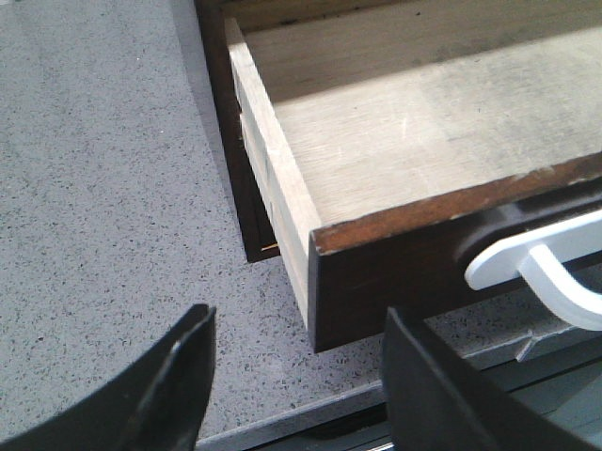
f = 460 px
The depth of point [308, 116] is 0.280 m.
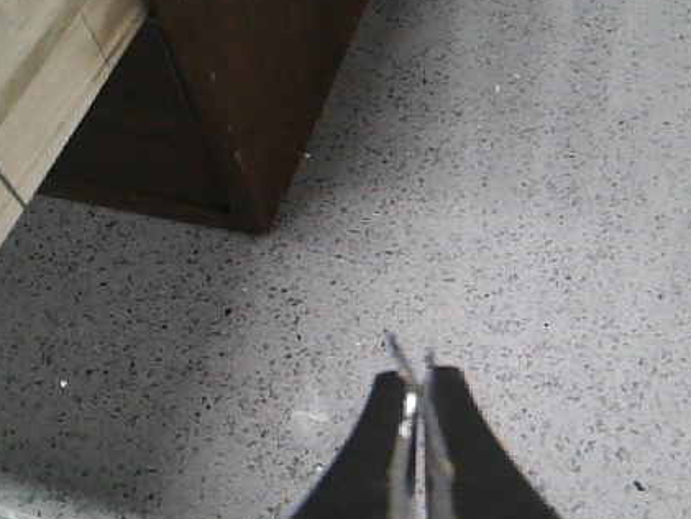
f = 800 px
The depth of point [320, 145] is 0.361 m.
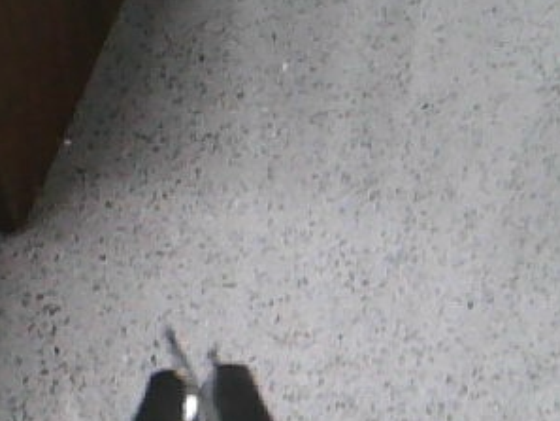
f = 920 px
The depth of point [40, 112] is 0.323 m.
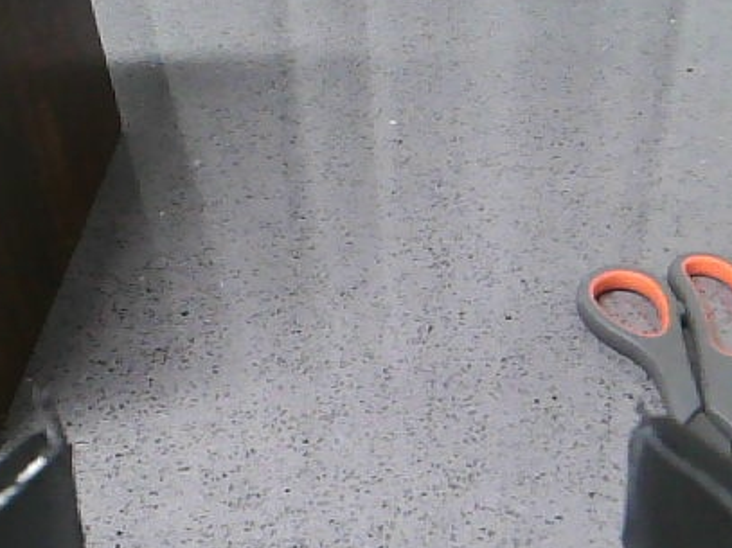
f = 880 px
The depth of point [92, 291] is 0.417 m.
